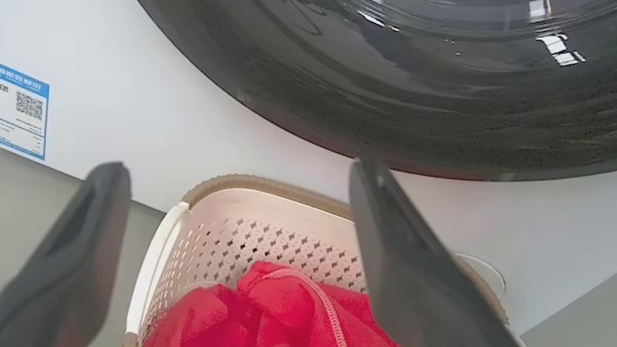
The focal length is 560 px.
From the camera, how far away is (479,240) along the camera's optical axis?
51.2cm

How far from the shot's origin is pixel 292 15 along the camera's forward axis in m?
0.380

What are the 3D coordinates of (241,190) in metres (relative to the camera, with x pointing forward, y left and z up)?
(0.482, 0.059, -0.014)

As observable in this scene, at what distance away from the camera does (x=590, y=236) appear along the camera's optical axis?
0.481 meters

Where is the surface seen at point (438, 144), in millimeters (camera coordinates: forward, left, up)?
(416, -95, 22)

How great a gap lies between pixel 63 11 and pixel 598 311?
768 millimetres

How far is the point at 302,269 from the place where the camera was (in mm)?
552

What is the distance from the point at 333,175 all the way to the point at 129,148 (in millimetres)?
197

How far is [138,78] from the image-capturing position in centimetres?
45.3

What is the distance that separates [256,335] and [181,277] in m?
0.084

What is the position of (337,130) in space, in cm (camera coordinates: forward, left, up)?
(41.9, -2.2, 3.3)

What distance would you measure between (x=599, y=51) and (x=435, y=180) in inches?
6.37

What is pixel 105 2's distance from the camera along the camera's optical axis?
40.8cm

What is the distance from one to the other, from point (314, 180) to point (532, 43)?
0.213 meters

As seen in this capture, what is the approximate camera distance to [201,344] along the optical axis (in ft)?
1.521

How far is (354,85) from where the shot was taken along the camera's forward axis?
405 millimetres

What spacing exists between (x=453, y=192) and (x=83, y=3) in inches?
13.47

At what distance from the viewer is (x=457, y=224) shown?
50.4cm
